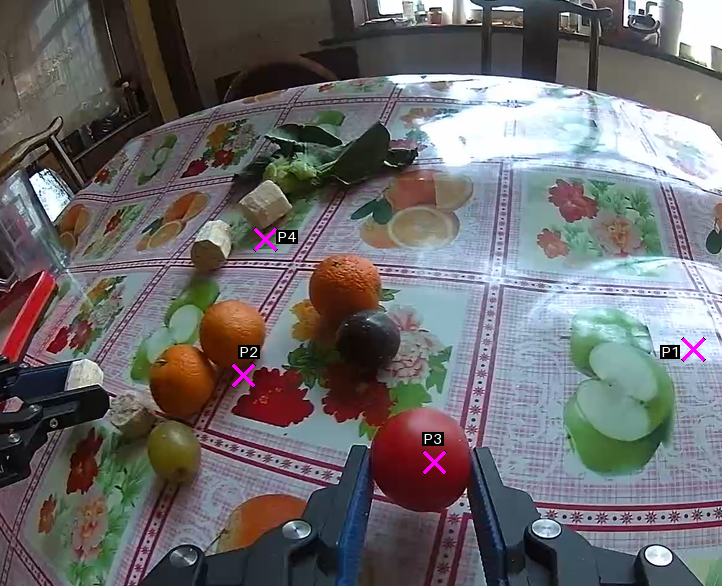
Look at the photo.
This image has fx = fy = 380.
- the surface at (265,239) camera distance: 280 millimetres.
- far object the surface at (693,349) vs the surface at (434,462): The surface at (693,349).
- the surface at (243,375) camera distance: 187 millimetres.
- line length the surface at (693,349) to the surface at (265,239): 278 millimetres.
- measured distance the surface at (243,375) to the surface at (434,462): 121 millimetres.
